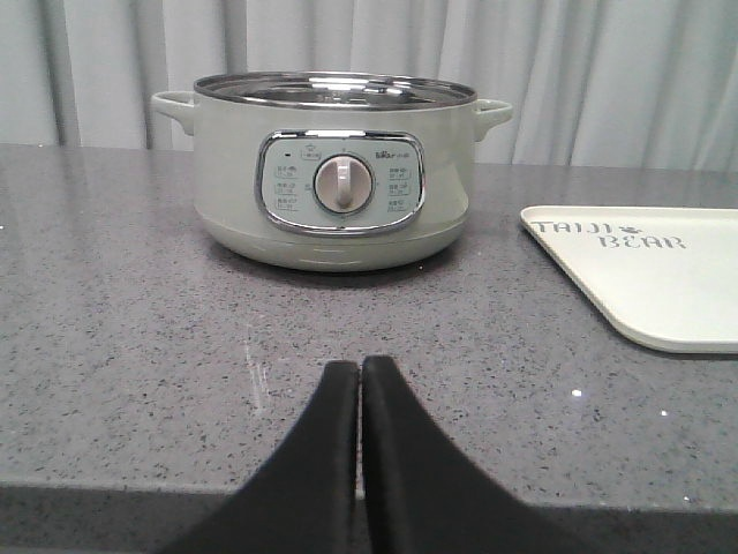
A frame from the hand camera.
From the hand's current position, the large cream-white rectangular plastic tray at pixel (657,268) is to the right.
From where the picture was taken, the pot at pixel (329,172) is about 15 inches away.
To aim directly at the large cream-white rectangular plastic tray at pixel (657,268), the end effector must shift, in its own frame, down.
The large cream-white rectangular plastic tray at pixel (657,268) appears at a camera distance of 19 inches.
